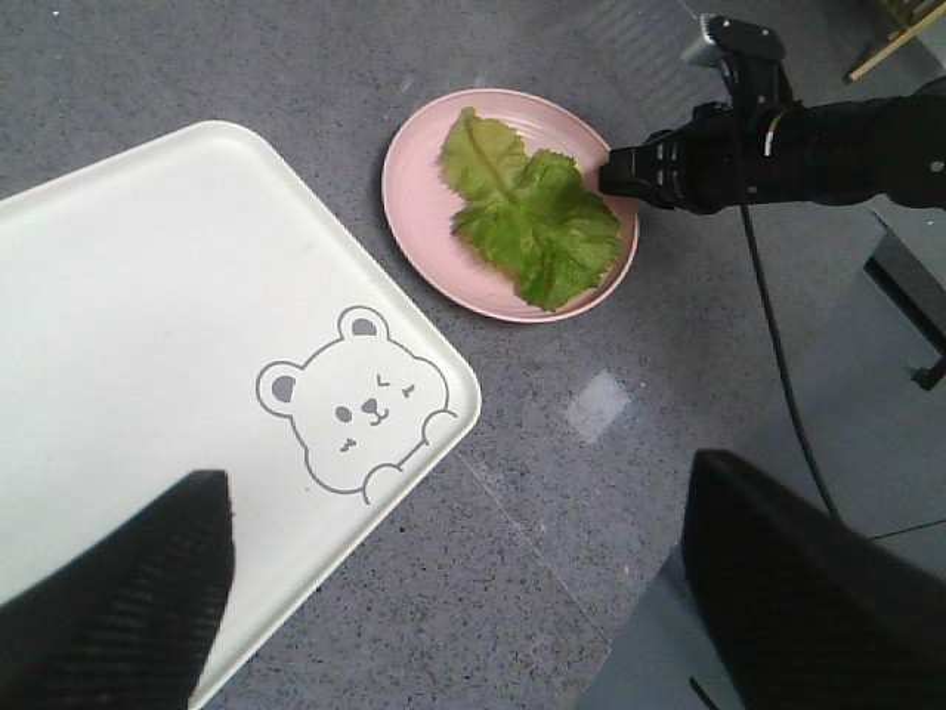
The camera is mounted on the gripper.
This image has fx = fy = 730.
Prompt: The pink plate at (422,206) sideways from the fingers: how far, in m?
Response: Left: 0.017 m

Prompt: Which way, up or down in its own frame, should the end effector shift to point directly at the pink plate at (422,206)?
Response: Down

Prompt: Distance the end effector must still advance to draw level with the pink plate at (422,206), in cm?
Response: 43.6 cm

